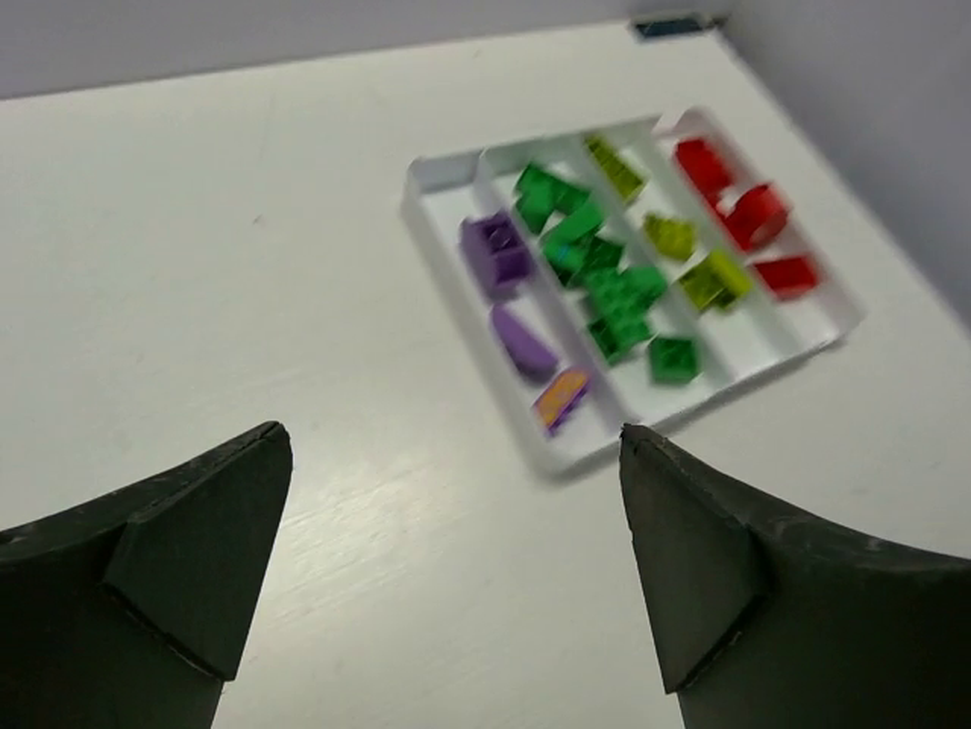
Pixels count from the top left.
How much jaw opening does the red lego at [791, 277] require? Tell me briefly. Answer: Maybe 3.6 centimeters.
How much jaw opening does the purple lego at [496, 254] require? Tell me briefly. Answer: Maybe 4.5 centimeters.
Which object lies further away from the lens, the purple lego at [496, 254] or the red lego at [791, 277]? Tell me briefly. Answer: It would be the red lego.
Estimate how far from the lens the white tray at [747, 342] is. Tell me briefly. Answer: It's 51.4 centimeters away.
